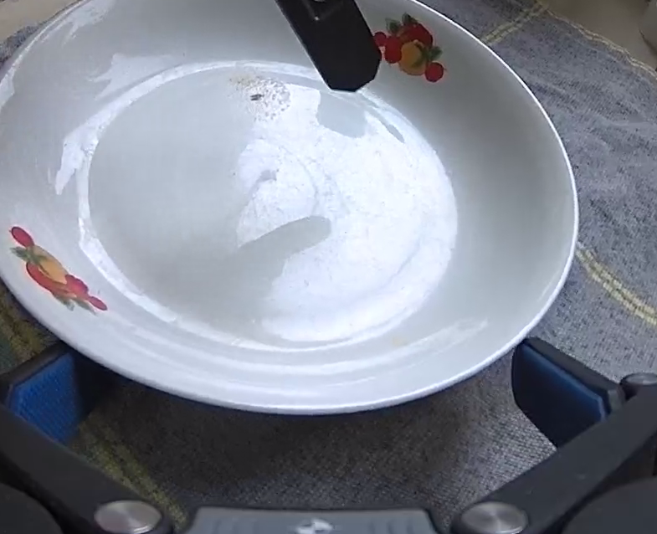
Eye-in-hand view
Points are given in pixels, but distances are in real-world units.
- direct distance the spot at (113, 1)–the spot at (187, 498): 14.8 cm
- depth separation the spot at (180, 382) to the spot at (328, 432): 4.7 cm
- nearer item, the spot at (187, 498) vs the spot at (546, 149): The spot at (187, 498)
- depth to the spot at (278, 228): 17.1 cm
- distant one of the spot at (113, 1), the spot at (2, 431): The spot at (113, 1)
- 3D distance between the spot at (328, 432) and the spot at (180, 382): 5.8 cm
- line length the spot at (278, 228) to the spot at (2, 431): 10.8 cm
